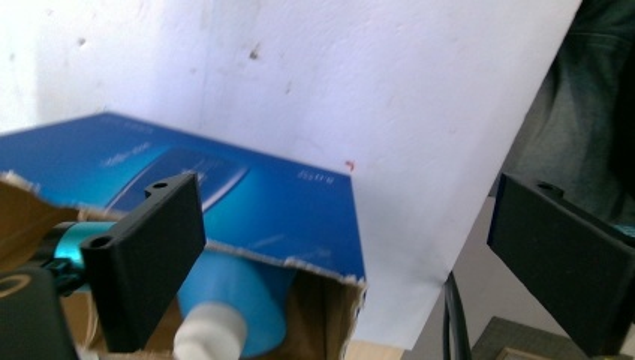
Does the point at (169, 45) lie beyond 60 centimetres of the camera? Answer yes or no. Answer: no
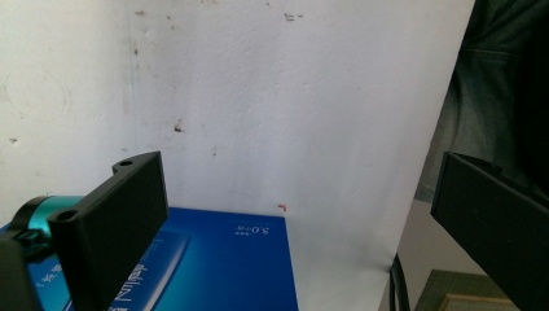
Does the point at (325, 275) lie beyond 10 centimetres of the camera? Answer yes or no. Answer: yes
